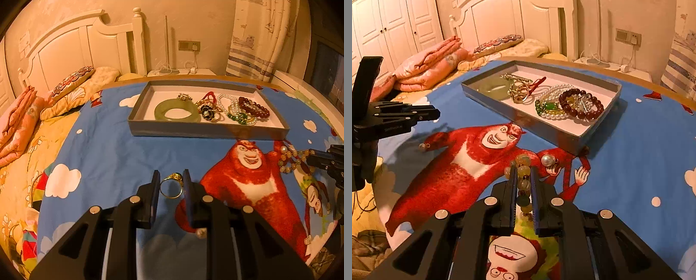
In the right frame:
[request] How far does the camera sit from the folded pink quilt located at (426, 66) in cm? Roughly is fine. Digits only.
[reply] 87
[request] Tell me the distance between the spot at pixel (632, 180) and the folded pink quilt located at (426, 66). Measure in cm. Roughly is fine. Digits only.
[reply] 123
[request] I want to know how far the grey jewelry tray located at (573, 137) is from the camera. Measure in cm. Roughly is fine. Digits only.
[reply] 16
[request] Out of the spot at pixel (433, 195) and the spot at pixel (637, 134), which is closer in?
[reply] spot at pixel (433, 195)
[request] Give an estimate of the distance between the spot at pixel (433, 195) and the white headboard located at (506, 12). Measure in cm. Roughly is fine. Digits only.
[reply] 140
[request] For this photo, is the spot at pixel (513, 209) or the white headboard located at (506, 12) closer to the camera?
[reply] spot at pixel (513, 209)
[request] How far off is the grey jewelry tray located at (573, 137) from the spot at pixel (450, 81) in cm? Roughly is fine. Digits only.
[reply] 42
